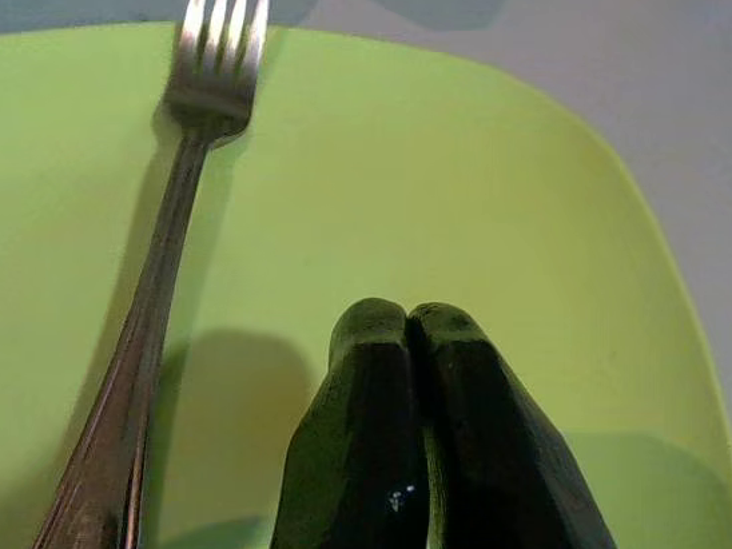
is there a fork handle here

Yes

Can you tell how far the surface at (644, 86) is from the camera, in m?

About 0.232m

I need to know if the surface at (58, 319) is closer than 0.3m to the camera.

Yes

